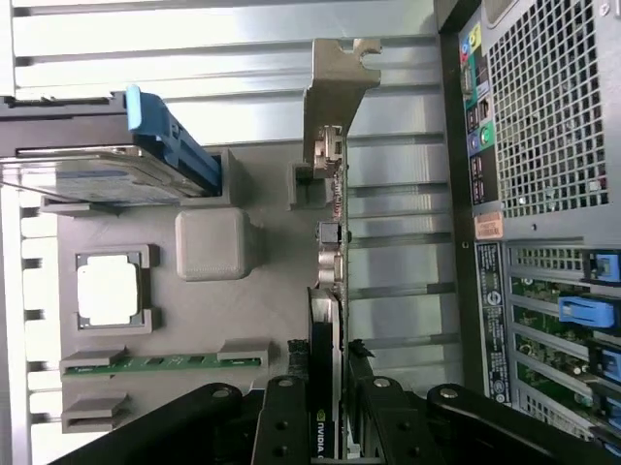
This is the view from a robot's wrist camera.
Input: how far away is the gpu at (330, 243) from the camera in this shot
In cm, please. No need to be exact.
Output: 15
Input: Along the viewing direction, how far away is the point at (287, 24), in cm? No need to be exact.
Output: 31
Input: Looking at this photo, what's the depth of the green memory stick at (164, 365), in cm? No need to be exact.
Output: 27
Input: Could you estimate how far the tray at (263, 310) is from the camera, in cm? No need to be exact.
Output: 29
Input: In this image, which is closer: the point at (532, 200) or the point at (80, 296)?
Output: point at (532, 200)
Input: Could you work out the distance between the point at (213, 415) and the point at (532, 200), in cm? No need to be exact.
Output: 20
